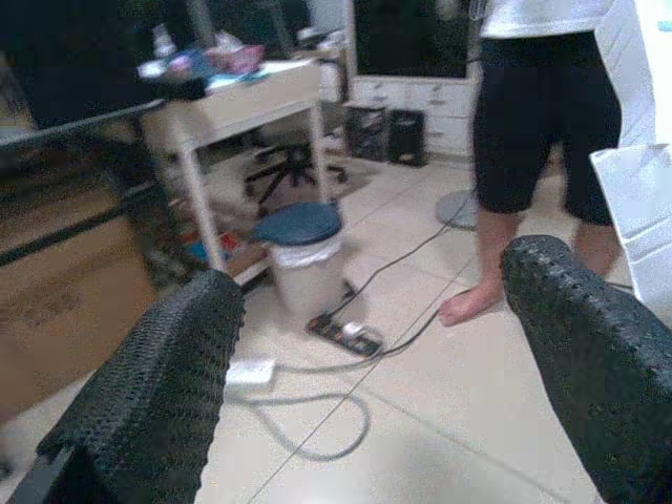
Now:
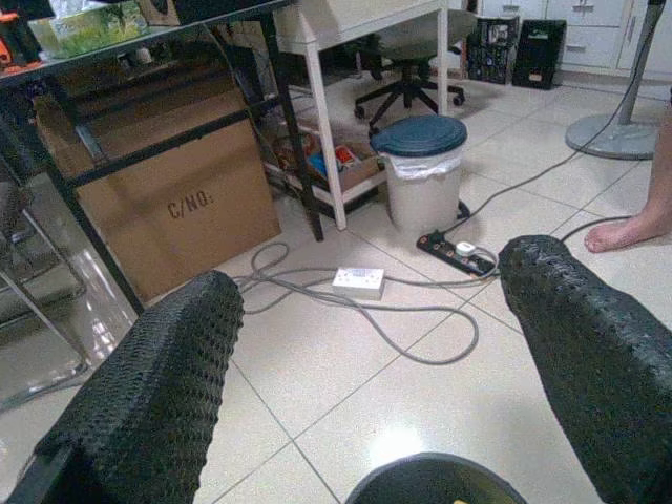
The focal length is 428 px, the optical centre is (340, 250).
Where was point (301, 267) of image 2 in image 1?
hidden
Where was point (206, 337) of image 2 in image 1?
on the gripper
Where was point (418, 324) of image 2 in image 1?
[311, 415]
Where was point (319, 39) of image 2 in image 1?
[193, 138]
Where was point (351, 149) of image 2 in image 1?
[237, 234]
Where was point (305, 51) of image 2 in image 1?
[179, 150]
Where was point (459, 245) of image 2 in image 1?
[346, 326]
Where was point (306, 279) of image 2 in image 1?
hidden
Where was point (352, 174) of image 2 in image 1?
[237, 262]
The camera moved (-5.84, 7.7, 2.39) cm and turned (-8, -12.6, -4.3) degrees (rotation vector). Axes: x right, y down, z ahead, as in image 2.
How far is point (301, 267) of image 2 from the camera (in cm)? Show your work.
Same point in image 1: hidden, so can't triangulate
Estimated depth ≈ 131.8 cm
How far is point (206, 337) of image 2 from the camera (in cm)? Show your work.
Same point in image 1: it moves with the camera, so can't triangulate
Estimated depth ≈ 8.0 cm
